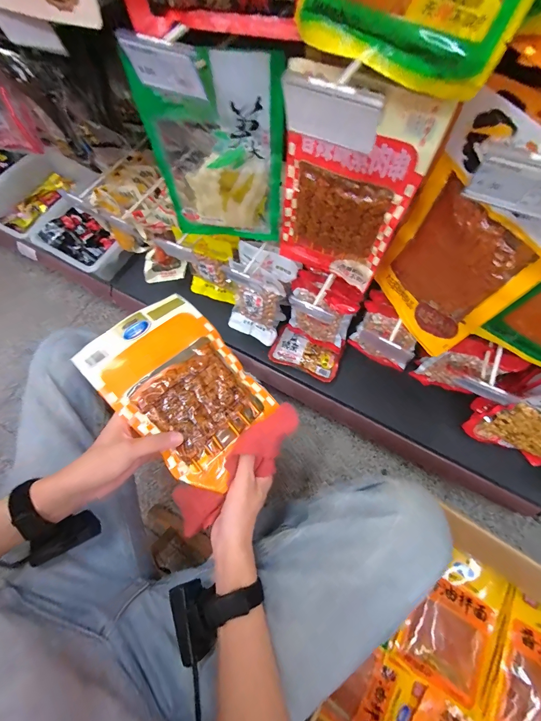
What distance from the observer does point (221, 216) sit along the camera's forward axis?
1.679ft

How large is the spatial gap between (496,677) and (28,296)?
1.688 metres

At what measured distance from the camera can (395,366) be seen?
0.673 metres

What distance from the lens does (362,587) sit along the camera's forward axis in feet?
1.053

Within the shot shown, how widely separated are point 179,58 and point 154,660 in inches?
23.52

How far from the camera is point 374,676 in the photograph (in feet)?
2.087

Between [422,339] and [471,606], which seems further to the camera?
[471,606]

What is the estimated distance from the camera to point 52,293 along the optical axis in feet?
3.696

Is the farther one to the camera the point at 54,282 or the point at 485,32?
the point at 54,282

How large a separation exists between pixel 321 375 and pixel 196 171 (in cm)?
48.2

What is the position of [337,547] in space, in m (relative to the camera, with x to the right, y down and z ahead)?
(0.075, 0.210, 0.344)

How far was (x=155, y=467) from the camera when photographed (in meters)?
0.840

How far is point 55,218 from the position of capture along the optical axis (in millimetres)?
967

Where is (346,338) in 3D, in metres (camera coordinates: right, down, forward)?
(0.170, -0.049, 0.685)

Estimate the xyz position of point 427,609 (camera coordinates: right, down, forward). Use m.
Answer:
(0.344, 0.546, 0.671)

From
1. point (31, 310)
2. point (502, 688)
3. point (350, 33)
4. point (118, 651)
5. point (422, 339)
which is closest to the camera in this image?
point (350, 33)

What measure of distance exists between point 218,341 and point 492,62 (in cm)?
36.4

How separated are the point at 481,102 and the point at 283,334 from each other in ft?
1.766

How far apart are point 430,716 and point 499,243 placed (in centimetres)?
87.9

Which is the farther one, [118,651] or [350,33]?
[118,651]

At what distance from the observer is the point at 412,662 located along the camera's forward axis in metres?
0.613

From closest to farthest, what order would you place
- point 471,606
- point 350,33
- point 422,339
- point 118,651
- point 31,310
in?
point 350,33, point 118,651, point 422,339, point 471,606, point 31,310

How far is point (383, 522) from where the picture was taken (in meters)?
0.338
